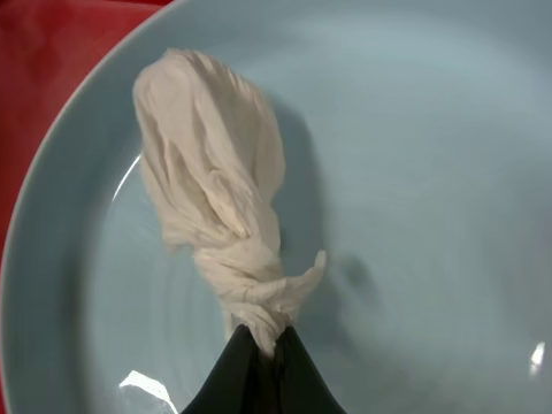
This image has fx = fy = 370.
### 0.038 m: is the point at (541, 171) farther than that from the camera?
yes

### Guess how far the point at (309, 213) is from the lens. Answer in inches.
4 in

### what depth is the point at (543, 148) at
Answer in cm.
9 cm

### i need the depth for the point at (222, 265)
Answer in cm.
10 cm

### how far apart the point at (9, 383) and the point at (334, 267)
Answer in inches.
4 in

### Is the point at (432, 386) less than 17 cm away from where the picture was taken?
yes

